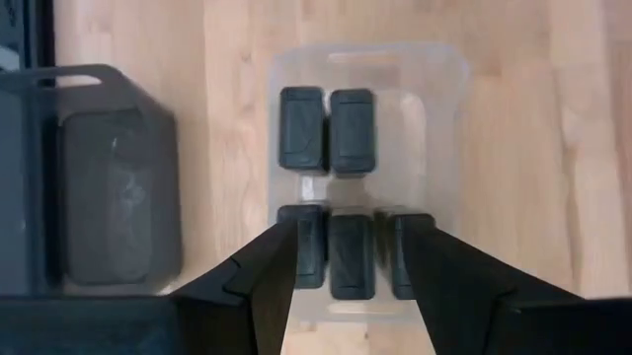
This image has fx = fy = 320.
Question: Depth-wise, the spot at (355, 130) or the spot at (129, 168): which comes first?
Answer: the spot at (355, 130)

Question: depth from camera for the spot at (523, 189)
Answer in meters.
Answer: 0.291m

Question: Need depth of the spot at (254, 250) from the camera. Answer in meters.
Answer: 0.081m

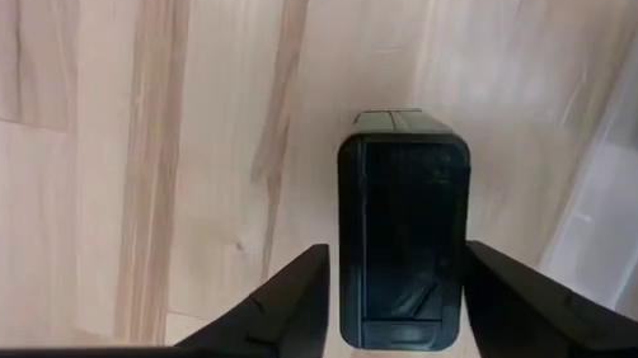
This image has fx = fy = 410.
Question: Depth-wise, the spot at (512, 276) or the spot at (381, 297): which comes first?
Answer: the spot at (512, 276)

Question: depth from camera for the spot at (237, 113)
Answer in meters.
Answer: 0.179m

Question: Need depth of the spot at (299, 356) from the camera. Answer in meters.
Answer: 0.070m

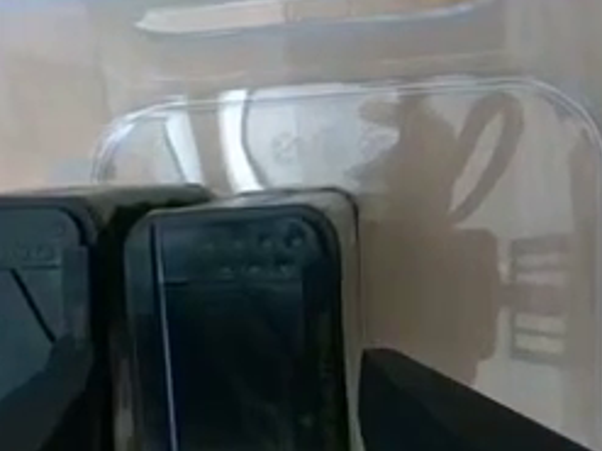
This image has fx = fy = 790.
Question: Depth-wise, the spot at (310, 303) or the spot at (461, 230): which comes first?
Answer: the spot at (310, 303)

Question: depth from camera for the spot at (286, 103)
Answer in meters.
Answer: 0.193m

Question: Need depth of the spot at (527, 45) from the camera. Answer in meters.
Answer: 0.188m

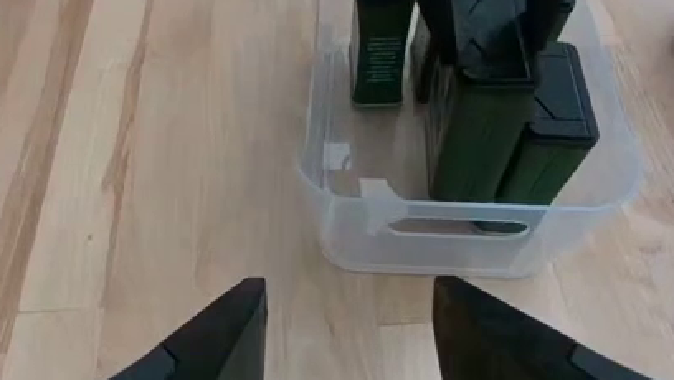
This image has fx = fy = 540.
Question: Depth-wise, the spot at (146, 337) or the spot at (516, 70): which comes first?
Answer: the spot at (516, 70)

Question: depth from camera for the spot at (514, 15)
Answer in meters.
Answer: 0.222m

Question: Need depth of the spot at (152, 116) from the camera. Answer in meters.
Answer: 0.337m

